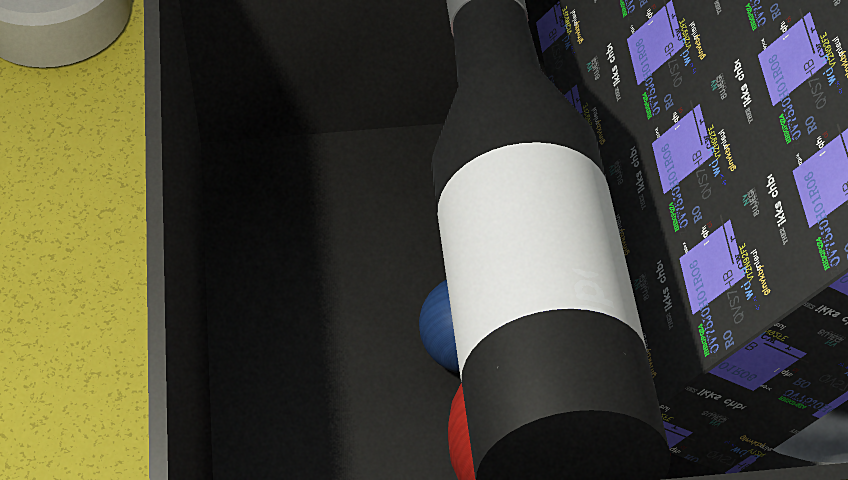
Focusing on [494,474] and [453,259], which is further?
[453,259]

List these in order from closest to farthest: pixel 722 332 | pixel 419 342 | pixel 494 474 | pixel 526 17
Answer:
pixel 494 474
pixel 722 332
pixel 526 17
pixel 419 342

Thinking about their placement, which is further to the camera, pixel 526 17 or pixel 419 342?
pixel 419 342

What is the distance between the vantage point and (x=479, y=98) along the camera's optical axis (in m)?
0.65

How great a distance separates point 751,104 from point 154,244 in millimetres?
210

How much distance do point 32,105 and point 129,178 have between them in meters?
0.07

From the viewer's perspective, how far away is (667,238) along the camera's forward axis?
2.133 feet

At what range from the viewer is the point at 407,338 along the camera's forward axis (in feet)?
2.50

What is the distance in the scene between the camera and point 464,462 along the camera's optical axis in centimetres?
66.8

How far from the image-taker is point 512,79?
0.66 metres

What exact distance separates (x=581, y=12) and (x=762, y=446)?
0.631ft

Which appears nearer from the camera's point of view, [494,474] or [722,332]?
[494,474]

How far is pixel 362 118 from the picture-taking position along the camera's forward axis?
828 mm

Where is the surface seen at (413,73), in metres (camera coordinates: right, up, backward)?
(-0.005, 0.072, -0.809)

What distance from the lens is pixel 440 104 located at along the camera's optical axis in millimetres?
826

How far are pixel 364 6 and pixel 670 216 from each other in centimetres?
18.7

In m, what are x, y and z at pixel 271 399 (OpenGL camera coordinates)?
(-0.061, -0.064, -0.745)

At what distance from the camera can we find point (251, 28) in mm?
777

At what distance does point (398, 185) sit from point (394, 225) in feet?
0.07

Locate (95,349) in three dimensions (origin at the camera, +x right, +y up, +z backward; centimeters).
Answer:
(-13.5, -4.5, -76.5)

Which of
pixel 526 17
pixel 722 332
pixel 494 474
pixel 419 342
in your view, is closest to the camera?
pixel 494 474

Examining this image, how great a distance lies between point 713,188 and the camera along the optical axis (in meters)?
0.64

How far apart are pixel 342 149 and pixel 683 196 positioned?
218 mm
